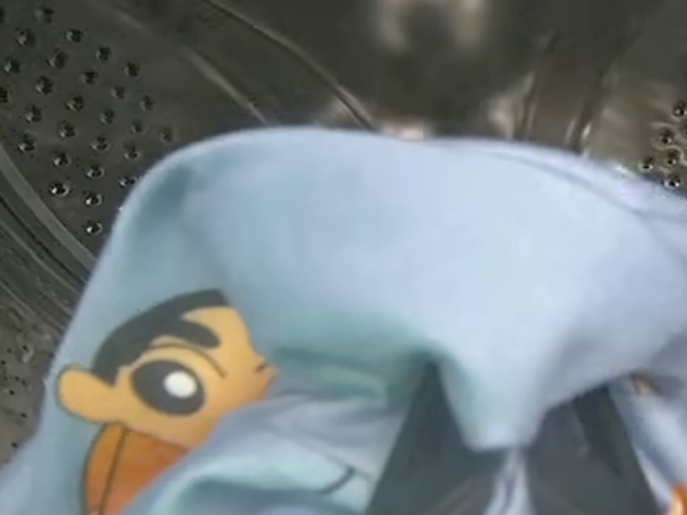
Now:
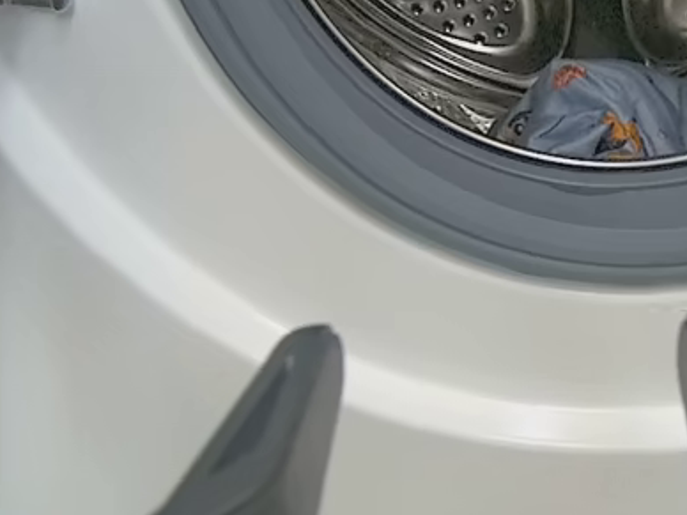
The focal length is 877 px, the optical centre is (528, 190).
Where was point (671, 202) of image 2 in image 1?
out of view
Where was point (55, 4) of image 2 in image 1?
out of view
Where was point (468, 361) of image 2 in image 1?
out of view
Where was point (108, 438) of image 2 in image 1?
out of view
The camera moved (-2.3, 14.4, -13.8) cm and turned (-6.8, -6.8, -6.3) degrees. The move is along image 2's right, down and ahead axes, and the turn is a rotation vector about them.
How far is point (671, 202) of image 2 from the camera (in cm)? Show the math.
Match in image 1: out of view, so can't triangulate
Depth: about 34.3 cm
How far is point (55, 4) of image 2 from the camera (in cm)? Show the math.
Match in image 1: out of view, so can't triangulate
Depth: about 26.9 cm
